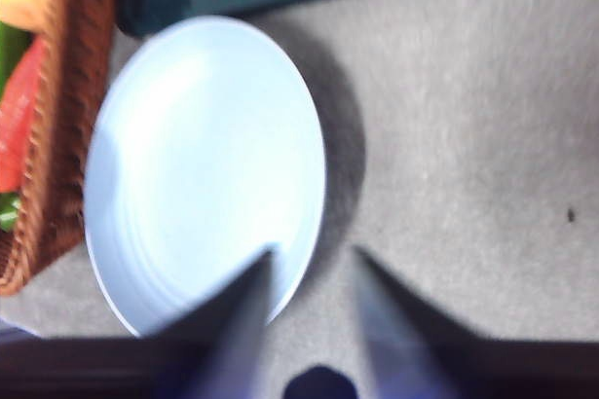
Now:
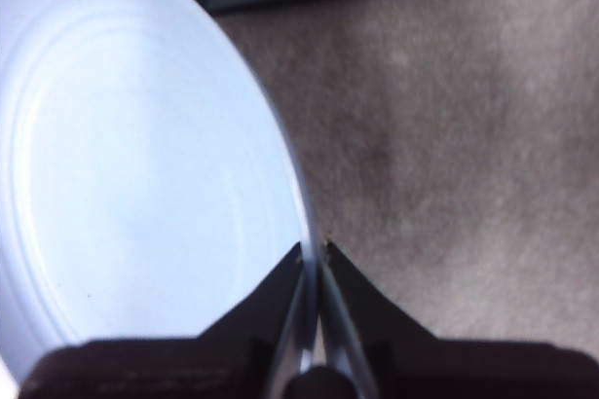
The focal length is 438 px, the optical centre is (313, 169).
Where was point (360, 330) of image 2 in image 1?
on the gripper
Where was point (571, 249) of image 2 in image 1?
[483, 213]
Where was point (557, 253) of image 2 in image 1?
[472, 217]
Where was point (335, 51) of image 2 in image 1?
[289, 55]
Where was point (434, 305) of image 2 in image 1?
hidden
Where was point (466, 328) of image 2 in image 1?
hidden
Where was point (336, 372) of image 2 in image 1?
on the gripper
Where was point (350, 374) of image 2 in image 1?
on the gripper
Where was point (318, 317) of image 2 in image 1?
on the gripper
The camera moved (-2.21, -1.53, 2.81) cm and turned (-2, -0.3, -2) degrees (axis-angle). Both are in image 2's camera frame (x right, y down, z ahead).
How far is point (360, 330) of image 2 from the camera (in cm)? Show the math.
Same point in image 1: it moves with the camera, so can't triangulate
Depth by eye ≈ 8.2 cm
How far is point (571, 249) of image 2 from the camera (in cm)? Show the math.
Same point in image 1: (483, 213)
Lens distortion: small
Without the rotation = (483, 213) rotated by (2, 0.3, 2) degrees = (484, 204)
Disparity in x = 484 − 571 = -87 px
Pixels from centre = 484 − 313 = 171 px
Depth = (focal length × move right − pixels from centre × move ahead) / disparity = (438 × (-2.21) − 171 × 2.81) / (-87) = (-967.98 − 480.51) / (-87) = -1448.49 / (-87) = 16.6 cm
